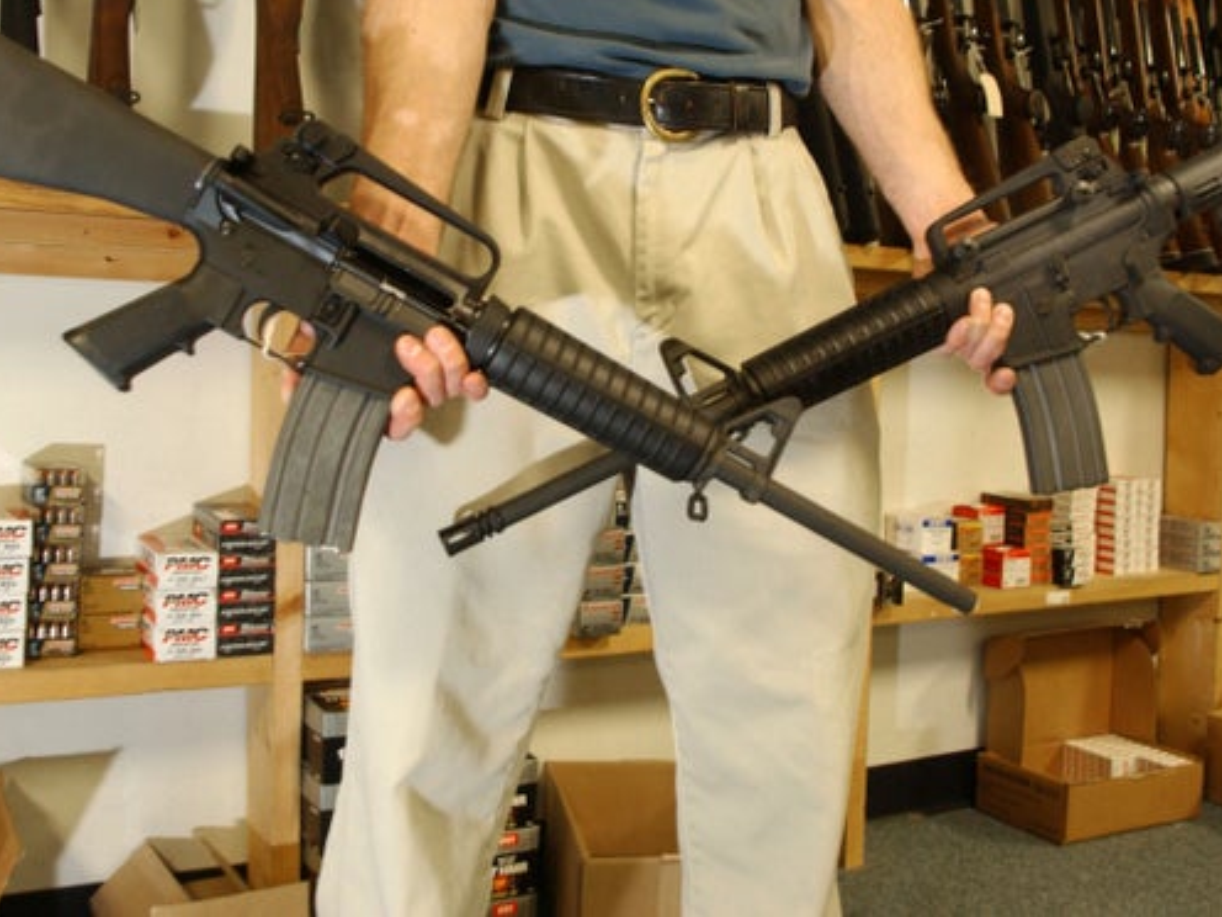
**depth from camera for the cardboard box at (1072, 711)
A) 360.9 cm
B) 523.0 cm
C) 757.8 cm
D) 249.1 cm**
D)

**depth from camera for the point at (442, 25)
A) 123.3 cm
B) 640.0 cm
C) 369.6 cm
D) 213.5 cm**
A)

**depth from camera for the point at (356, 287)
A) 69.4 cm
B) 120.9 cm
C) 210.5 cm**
B)

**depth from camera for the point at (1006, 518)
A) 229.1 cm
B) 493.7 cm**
A)

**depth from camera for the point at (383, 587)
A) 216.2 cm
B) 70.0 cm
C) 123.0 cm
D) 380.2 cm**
C)

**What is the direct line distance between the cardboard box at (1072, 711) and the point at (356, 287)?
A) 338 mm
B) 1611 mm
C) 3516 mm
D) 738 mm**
B)

